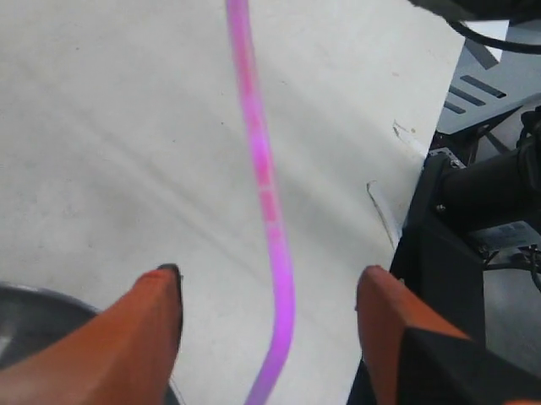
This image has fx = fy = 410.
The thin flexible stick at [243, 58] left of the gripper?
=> Yes
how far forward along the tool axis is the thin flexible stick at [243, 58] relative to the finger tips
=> 295 millimetres
